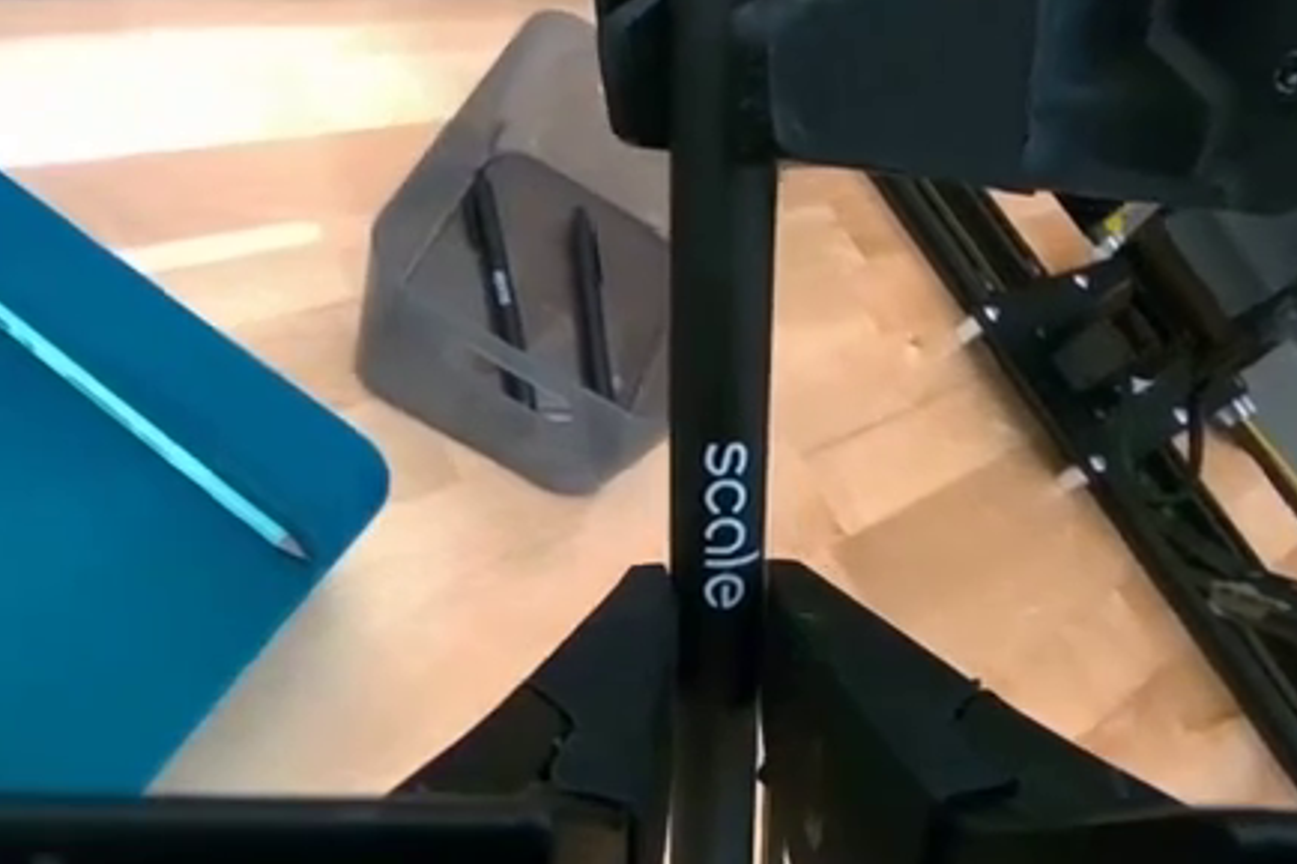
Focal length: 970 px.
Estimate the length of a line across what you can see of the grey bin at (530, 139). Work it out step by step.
Physical size ≈ 20.2 cm
Opposite edges: (510, 466), (522, 30)
Size in the image = sqrt((522 - 510)^2 + (466 - 30)^2) = 436 px
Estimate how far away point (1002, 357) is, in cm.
59.0
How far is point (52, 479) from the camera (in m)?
0.339
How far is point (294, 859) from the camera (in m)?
0.035
